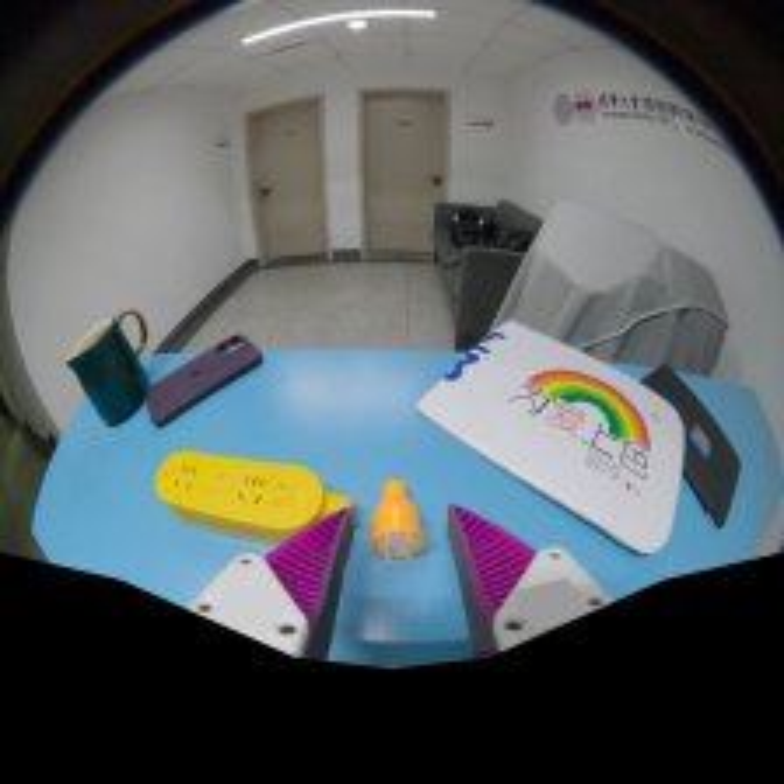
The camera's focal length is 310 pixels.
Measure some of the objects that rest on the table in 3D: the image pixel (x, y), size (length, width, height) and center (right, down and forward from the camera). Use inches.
orange plug: [397, 533], [2.0, 1.3, 1.6], [0.2, 3.5, 7.7] in

